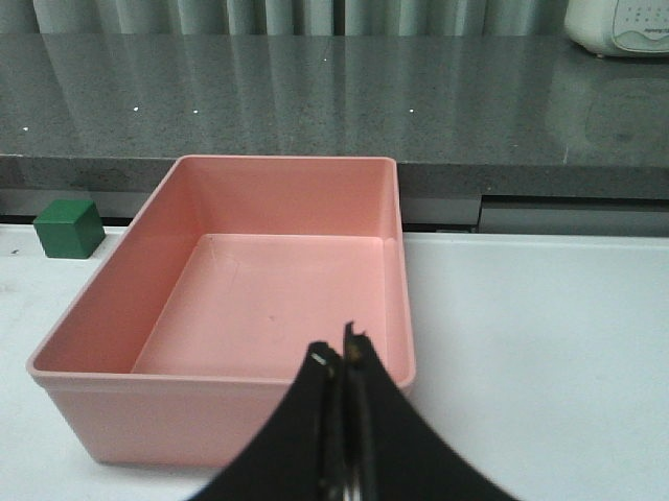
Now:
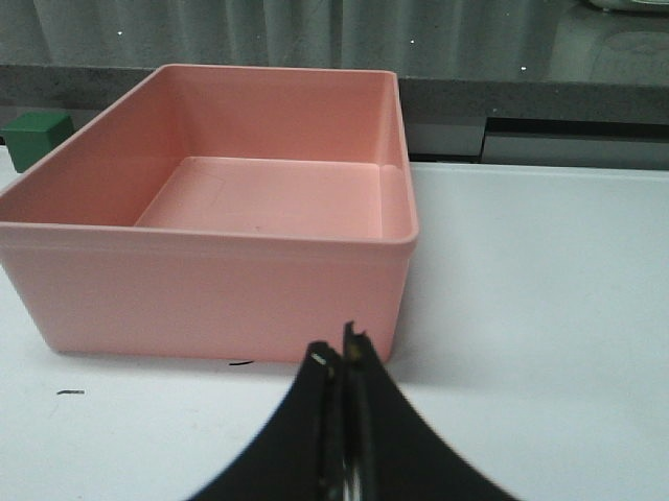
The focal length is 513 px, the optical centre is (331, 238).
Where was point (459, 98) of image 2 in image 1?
[455, 178]
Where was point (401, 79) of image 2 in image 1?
[400, 164]
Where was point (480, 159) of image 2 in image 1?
[477, 228]
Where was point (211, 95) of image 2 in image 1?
[225, 182]
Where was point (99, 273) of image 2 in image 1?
[137, 407]
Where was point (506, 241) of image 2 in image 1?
[501, 326]
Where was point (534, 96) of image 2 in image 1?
[526, 176]
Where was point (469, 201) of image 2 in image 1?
[467, 280]
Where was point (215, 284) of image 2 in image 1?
[238, 414]
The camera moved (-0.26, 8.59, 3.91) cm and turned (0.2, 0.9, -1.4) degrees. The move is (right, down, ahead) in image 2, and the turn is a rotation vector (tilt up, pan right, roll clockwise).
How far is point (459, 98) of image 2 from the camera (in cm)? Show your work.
In image 1: (455, 178)
Lens distortion: small
With the camera's turn undone = (455, 178) rotated by (-0.2, -0.9, 1.4) degrees = (448, 183)
Parallax in y = 183 − 98 = 85 px
Pixels from centre = 183 − 238 = -55 px
Depth = (focal length × move down − pixels from centre × move ahead) ÷ parallax = (513 × 8.59 − (-55) × 3.91) ÷ 85 = (4406.67 − (-215.05)) ÷ 85 = 4621.72 ÷ 85 = 54.4 cm
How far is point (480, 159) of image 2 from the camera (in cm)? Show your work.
In image 1: (477, 228)
Lens distortion: small
With the camera's turn undone = (477, 228) rotated by (-0.2, -0.9, 1.4) degrees = (468, 233)
Parallax in y = 233 − 159 = 74 px
Pixels from centre = 233 − 238 = -5 px
Depth = (focal length × move down − pixels from centre × move ahead) ÷ parallax = (513 × 8.59 − (-5) × 3.91) ÷ 74 = (4406.67 − (-19.55)) ÷ 74 = 4426.22 ÷ 74 = 59.8 cm
